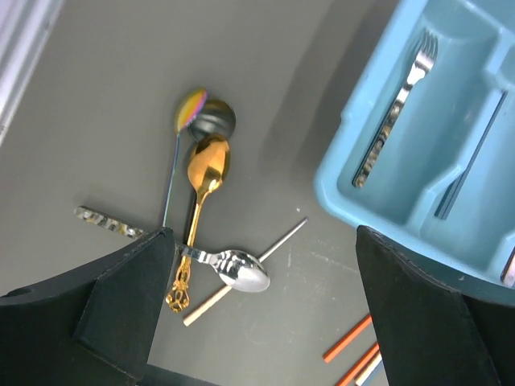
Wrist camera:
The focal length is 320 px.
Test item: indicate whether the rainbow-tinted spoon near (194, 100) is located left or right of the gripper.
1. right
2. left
2.
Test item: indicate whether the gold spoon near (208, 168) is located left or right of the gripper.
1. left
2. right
1.
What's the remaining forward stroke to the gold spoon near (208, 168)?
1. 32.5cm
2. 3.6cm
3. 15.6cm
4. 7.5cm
3.
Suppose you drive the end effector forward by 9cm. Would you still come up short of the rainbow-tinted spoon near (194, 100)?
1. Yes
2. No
1.
